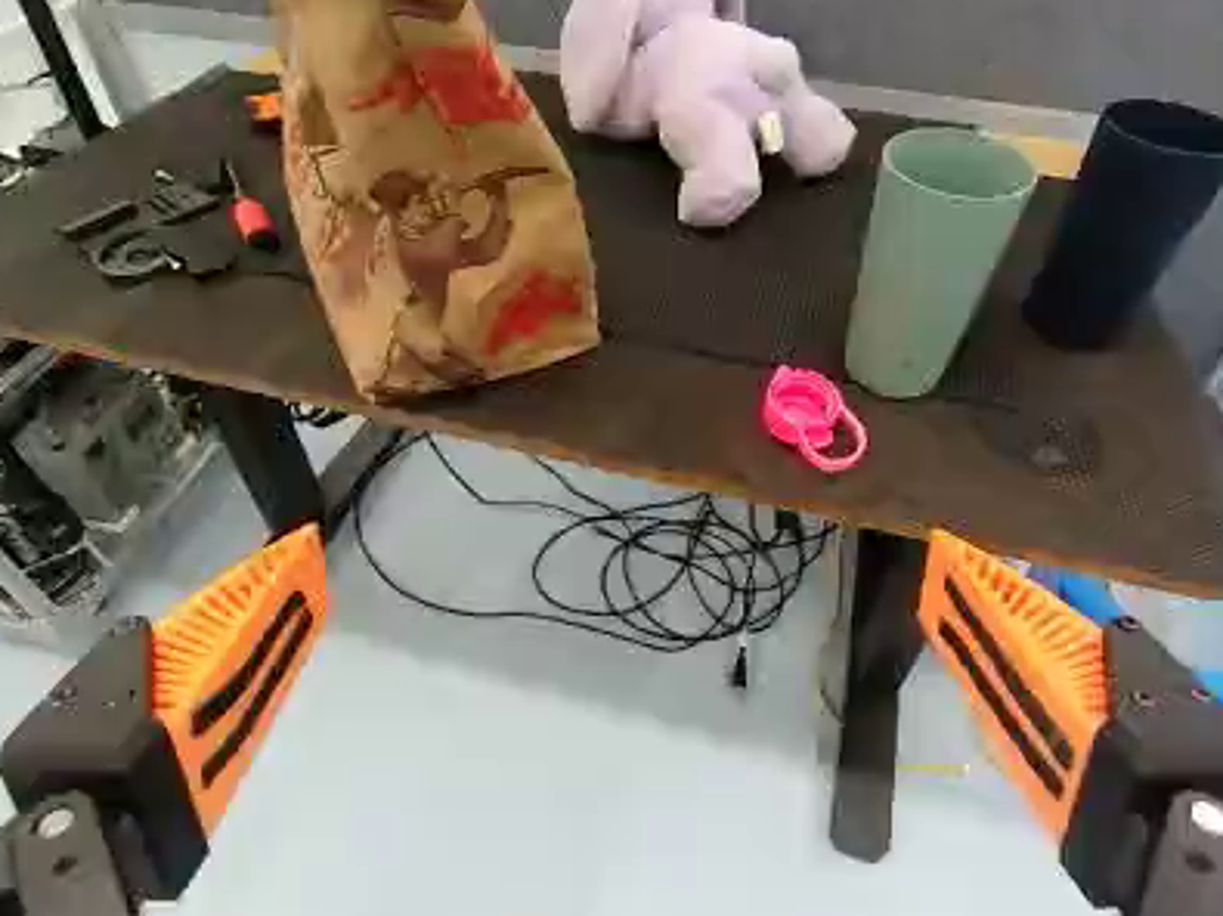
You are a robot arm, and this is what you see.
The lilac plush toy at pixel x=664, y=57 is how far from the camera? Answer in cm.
roughly 72.4 cm
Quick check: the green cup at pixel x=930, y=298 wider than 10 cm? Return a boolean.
false
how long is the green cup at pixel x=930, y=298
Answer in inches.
roughly 7.2 in
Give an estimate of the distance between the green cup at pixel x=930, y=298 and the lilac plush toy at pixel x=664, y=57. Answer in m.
roughly 0.400 m
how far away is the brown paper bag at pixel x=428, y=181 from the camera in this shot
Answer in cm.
roughly 42.1 cm
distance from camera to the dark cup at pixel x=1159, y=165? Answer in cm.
roughly 48.0 cm
